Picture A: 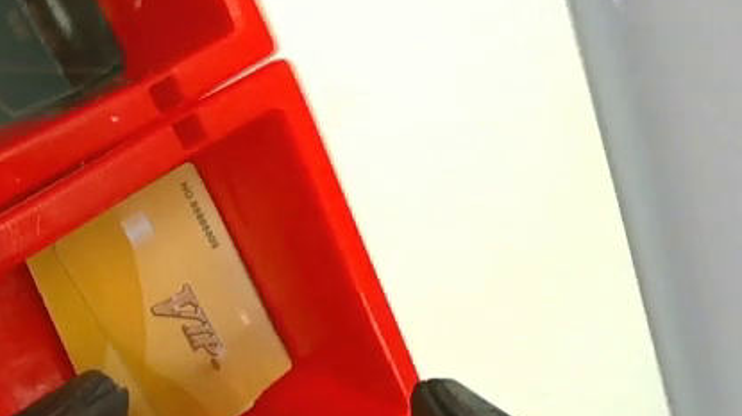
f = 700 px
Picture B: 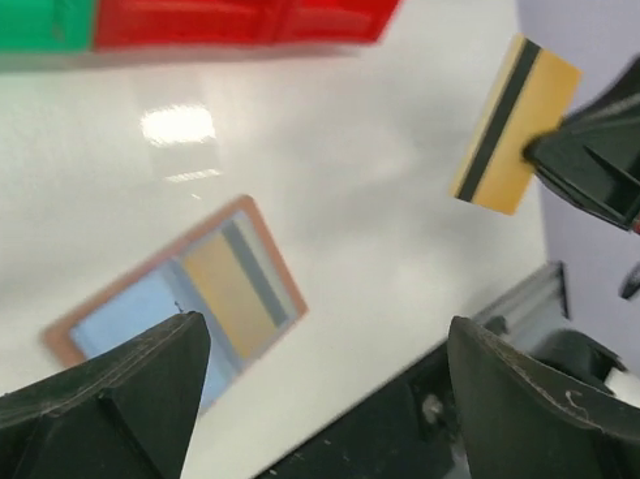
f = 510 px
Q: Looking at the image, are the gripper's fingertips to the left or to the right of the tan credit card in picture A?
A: right
